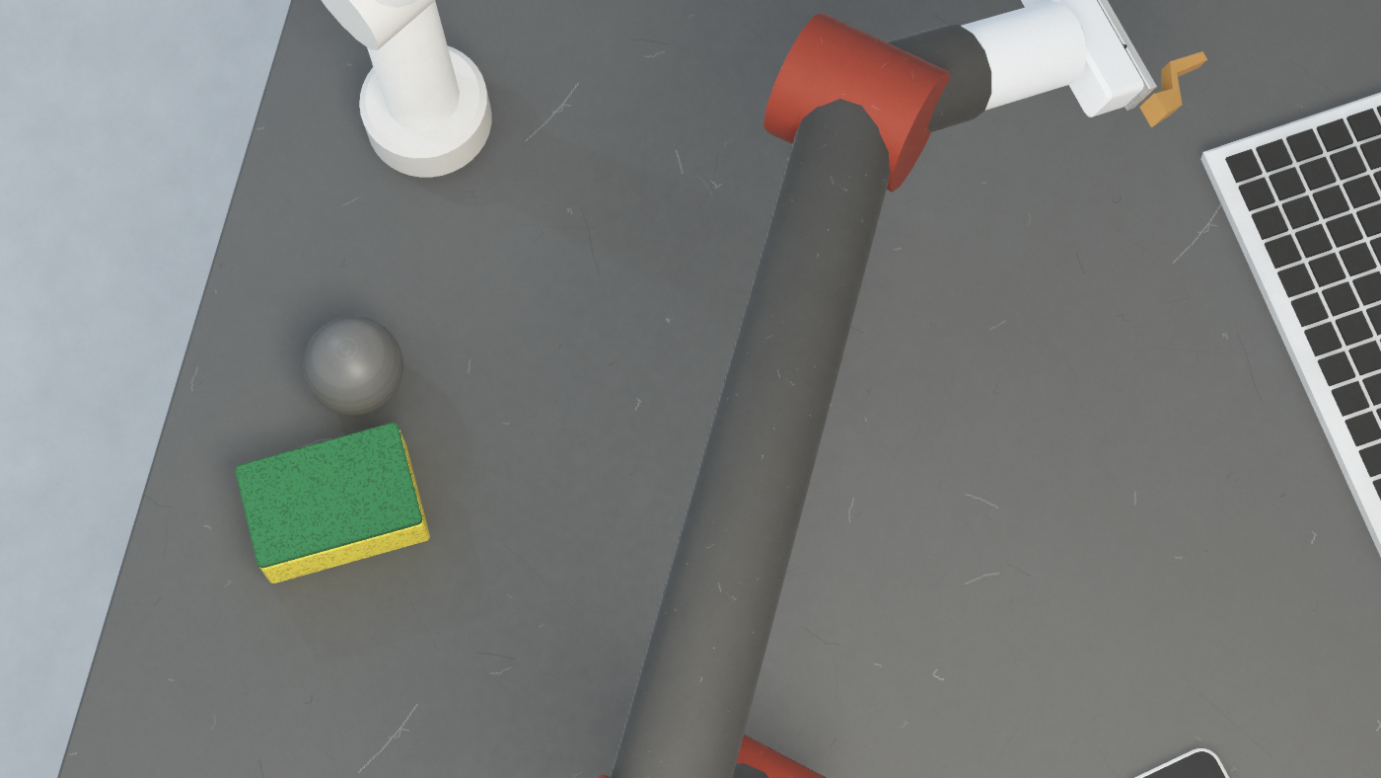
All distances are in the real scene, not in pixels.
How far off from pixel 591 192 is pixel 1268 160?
395mm

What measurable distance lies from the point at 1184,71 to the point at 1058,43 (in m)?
0.097

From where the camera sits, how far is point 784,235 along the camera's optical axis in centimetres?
130.8

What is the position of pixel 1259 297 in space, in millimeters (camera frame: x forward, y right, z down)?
(1551, 328, -53)

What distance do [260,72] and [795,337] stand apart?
57.05 inches

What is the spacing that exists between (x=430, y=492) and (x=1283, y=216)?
51.5 cm

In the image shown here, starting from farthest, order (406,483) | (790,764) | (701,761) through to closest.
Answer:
(406,483) → (790,764) → (701,761)

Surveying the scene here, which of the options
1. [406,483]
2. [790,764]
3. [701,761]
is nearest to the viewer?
[701,761]

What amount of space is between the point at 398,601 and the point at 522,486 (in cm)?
9.6

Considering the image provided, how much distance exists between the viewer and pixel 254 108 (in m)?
2.601

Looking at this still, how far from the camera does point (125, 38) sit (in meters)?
2.631

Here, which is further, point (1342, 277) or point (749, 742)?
point (1342, 277)

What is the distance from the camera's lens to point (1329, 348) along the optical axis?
1.521 m

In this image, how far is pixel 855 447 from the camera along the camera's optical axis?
1.530m

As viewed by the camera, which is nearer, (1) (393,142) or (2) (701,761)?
(2) (701,761)

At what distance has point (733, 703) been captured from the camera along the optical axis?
3.858 ft

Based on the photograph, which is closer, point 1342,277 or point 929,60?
point 929,60

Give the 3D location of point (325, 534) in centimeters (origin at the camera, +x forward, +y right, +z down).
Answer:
(148.4, -20.1, 8.0)

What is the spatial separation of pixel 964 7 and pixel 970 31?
0.715 feet

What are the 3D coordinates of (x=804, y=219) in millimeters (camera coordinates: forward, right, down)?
(1309, 55, -82)

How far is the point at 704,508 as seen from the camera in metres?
1.224

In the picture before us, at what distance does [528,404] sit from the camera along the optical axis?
5.072ft

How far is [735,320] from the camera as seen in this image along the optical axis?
1.559m
